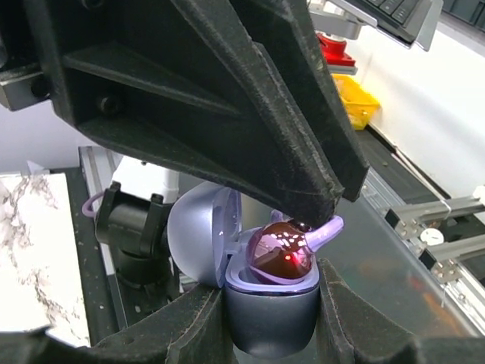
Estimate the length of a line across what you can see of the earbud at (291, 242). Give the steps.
Real span ≈ 1.7 cm
Opposite edges: (269, 225), (314, 260)
Span in pixels = sqrt((314 - 269)^2 + (260 - 225)^2) = 57 px
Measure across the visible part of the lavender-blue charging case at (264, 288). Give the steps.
Real span ≈ 5.5 cm
Opposite edges: (192, 189), (306, 344)
Span in pixels = sqrt((306 - 192)^2 + (344 - 189)^2) = 192 px
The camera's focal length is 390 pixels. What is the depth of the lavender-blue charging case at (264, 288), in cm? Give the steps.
Depth = focal length * real span / span in pixels = 390 * 5.5 / 192 = 11.2 cm
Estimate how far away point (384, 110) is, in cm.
286.2
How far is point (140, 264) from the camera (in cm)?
48.2
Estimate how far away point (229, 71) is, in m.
0.090
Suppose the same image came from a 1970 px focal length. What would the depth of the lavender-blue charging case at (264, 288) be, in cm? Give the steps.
Depth = focal length * real span / span in pixels = 1970 * 5.5 / 192 = 56.4 cm
